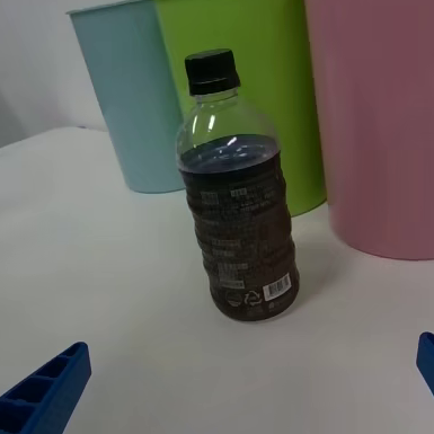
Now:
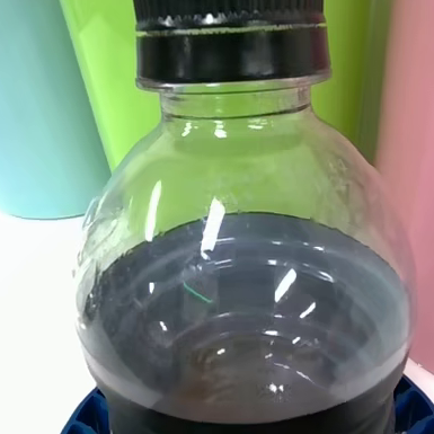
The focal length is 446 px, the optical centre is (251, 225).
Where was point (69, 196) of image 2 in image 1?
[169, 177]
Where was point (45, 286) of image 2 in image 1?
[153, 221]
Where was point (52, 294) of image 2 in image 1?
[157, 224]
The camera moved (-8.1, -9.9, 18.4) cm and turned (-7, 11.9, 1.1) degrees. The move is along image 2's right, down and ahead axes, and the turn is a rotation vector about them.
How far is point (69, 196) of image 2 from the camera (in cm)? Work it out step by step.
In image 1: (169, 177)
Lens distortion: small
Corrected for the turn = (169, 177) rotated by (7, -11.9, -1.1) degrees = (63, 118)
Disparity in y = 118 - 196 = -78 px
Pixels from centre = 118 - 225 = -107 px
Depth = (focal length * move down - pixels from centre * move ahead) / disparity = (446 * (-9.9) - (-107) * 18.4) / (-78) = (-4415.4 - (-1968.8)) / (-78) = -2446.6 / (-78) = 31.4 cm
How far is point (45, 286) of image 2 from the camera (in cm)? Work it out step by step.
In image 1: (153, 221)
Lens distortion: small
Corrected for the turn = (153, 221) rotated by (7, -11.9, -1.1) degrees = (48, 167)
Disparity in y = 167 - 286 = -119 px
Pixels from centre = 167 - 225 = -58 px
Depth = (focal length * move down - pixels from centre * move ahead) / disparity = (446 * (-9.9) - (-58) * 18.4) / (-119) = (-4415.4 - (-1067.2)) / (-119) = -3348.2 / (-119) = 28.1 cm
